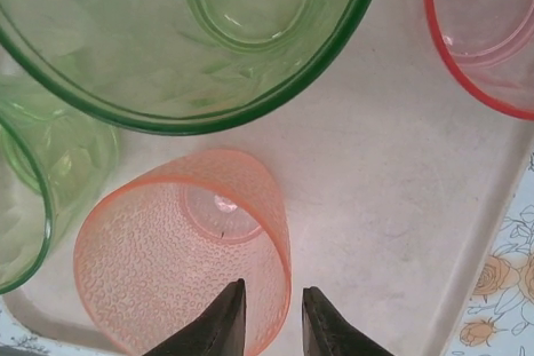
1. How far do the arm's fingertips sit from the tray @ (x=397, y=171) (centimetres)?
My estimate: 11.7cm.
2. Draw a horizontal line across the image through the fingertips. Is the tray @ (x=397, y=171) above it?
Yes.
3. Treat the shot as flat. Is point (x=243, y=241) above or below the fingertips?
Point (x=243, y=241) appears above the fingertips in the shot.
